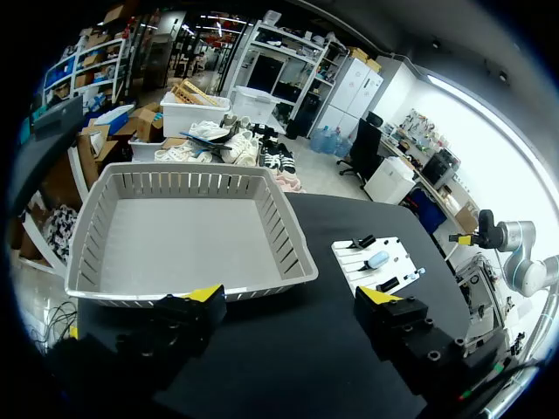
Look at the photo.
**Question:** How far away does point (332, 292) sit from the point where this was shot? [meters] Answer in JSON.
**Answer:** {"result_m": 0.317}

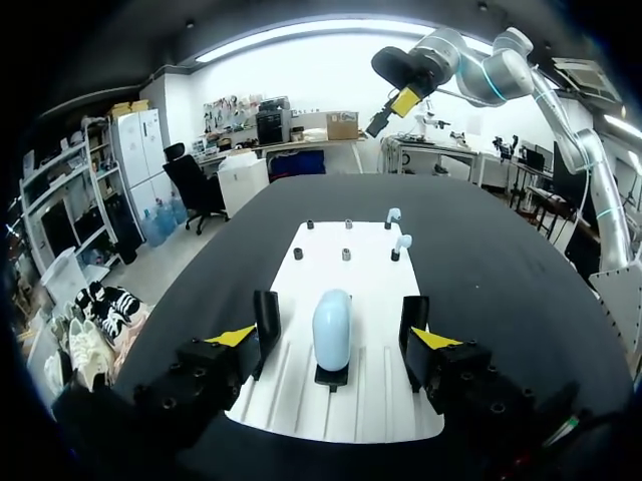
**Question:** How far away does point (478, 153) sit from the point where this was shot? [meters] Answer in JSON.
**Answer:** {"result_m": 2.101}

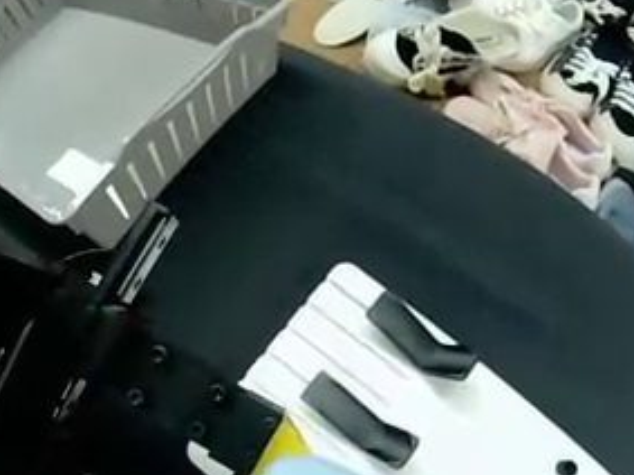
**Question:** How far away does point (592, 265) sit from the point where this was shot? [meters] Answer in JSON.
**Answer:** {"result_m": 0.323}

